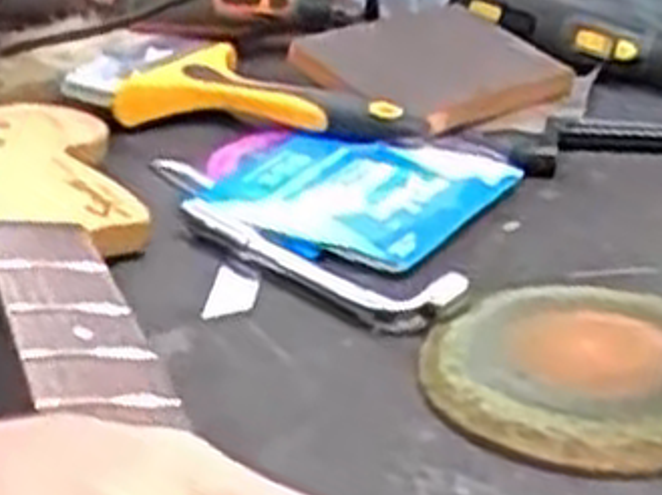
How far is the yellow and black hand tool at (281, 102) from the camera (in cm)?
76.0
